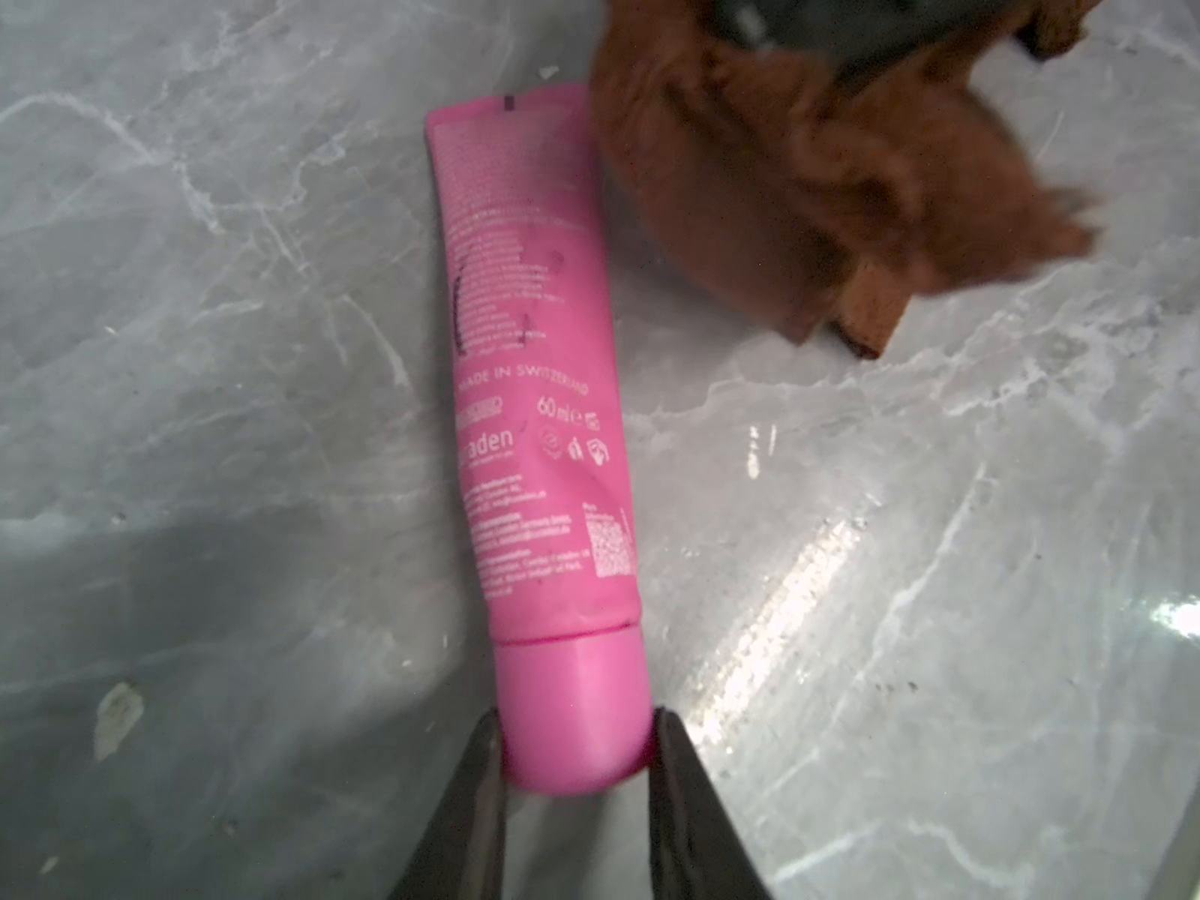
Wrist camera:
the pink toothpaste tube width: 3.6cm
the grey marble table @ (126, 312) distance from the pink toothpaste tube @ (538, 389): 10.2cm
